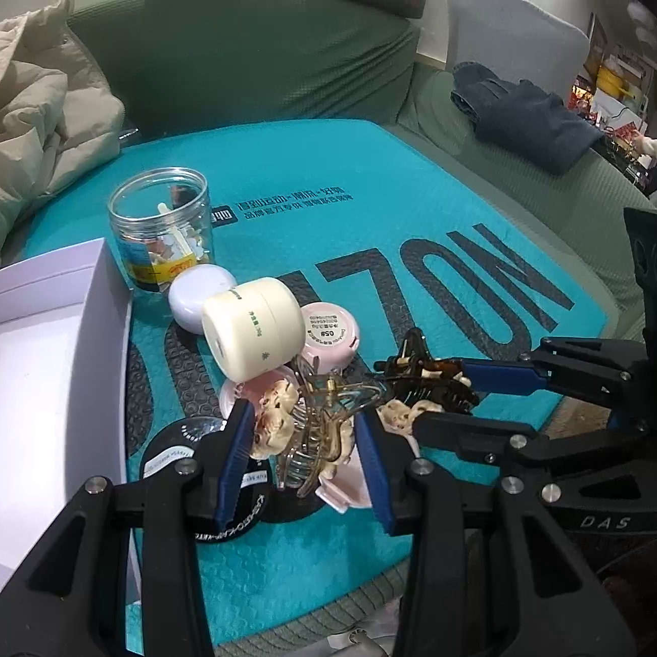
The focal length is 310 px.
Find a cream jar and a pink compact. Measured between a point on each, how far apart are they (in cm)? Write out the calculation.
Cream jar: pixel (254, 329), depth: about 15.3 cm
Pink compact: pixel (332, 334), depth: about 20.1 cm
Difference across the image: about 4.3 cm
Depth difference = 20.1 - 15.3 = 4.8 cm
Total distance = sqrt(difference across the image^2 + depth difference^2) = sqrt(4.3^2 + 4.8^2) = 6.4 cm
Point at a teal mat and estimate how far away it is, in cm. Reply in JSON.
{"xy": [365, 213], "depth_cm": 33.1}
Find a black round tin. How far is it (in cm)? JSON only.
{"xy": [165, 441], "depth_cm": 13.4}
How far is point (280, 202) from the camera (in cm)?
32.6
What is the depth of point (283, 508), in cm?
14.7
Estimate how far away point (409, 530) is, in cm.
6.0
